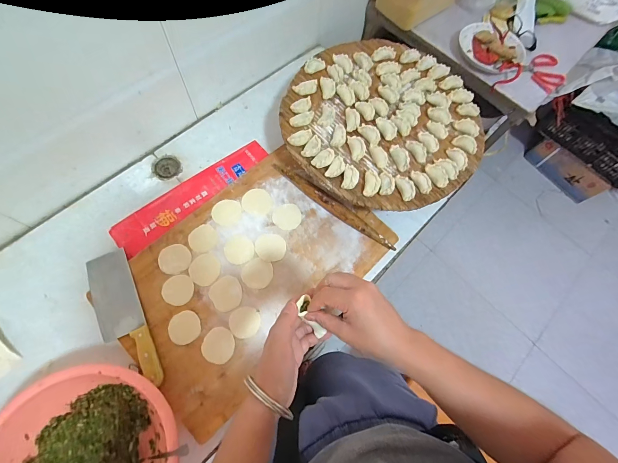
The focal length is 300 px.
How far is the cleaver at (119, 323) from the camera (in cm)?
58.3
